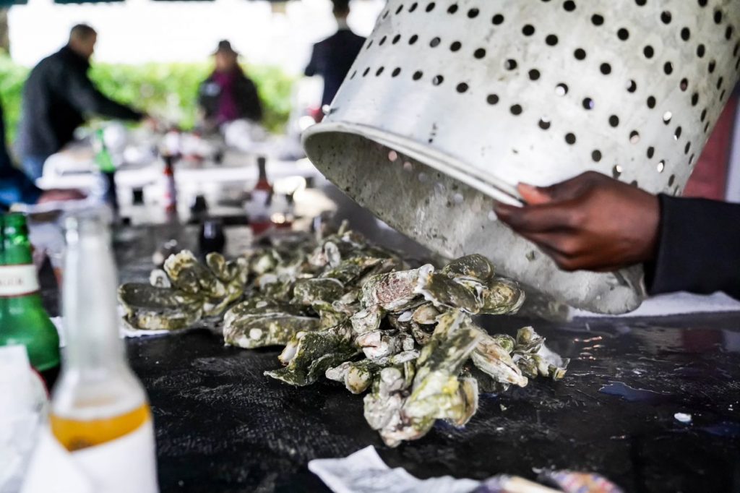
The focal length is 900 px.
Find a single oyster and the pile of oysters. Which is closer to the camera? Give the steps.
Single oyster: pixel (442, 374), depth ≈ 78.3 cm
Pile of oysters: pixel (359, 324), depth ≈ 92.8 cm
Depths: 78.3 < 92.8
Closer: single oyster
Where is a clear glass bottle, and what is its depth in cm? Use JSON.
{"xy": [98, 363], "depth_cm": 62.0}
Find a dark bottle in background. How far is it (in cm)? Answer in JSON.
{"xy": [260, 199], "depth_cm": 204.7}
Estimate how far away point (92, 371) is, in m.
0.621
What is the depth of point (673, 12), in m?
0.866
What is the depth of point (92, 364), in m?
0.619
